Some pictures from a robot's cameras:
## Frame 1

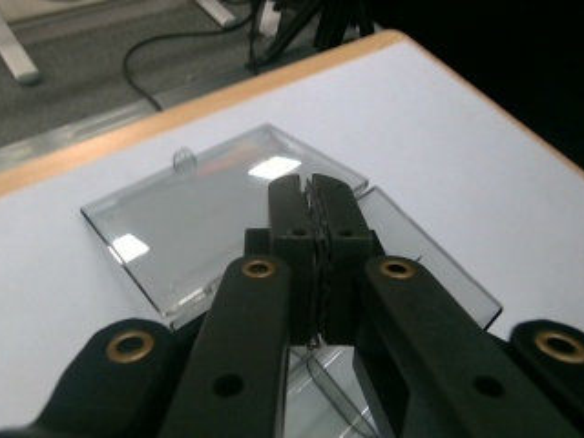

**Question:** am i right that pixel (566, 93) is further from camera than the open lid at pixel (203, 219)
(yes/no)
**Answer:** yes

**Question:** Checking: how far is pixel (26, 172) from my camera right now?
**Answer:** It's roughly 31.9 cm from the lens.

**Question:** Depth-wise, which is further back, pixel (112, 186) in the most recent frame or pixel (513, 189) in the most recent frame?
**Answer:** I think pixel (513, 189) in the most recent frame.

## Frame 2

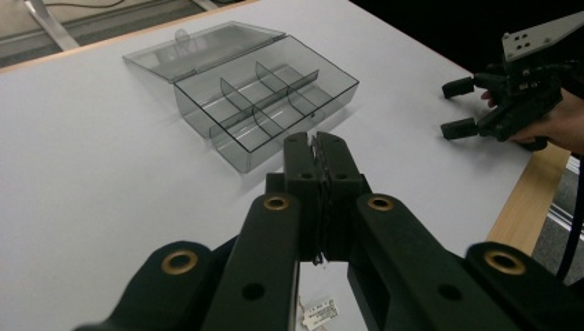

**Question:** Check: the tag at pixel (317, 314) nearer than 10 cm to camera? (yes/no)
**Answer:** no

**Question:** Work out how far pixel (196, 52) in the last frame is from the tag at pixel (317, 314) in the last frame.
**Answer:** My estimate is 35.1 cm.

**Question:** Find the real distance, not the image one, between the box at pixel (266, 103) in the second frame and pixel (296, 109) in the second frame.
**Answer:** roughly 4.3 cm

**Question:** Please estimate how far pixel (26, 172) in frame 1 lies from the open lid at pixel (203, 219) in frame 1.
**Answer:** approx 15.9 cm

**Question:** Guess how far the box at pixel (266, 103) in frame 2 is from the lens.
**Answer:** 36.0 cm or so.

